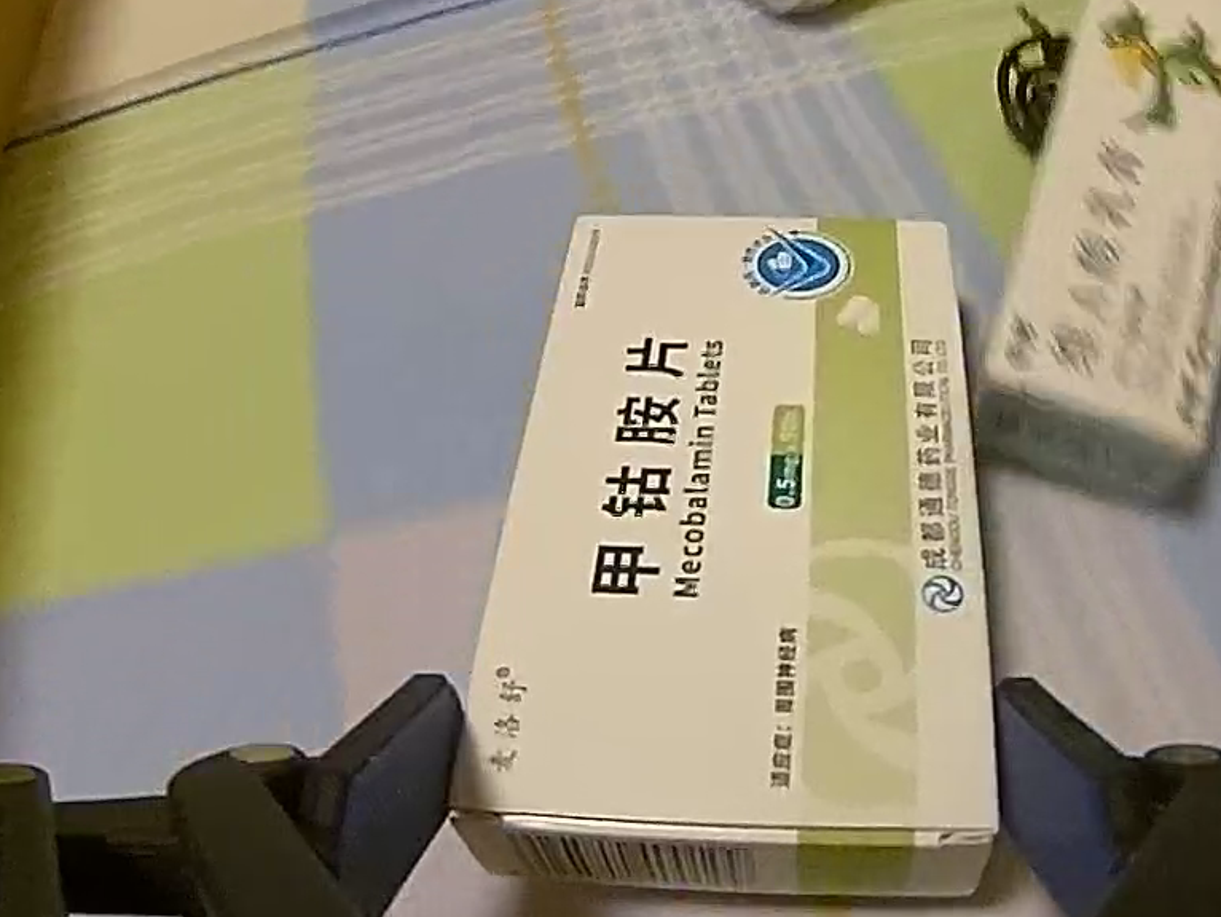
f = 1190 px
Prompt: How far should the jaws open to grab the cardboard box at (735, 616)? Report lengths in mm. Just the number.
Response: 65

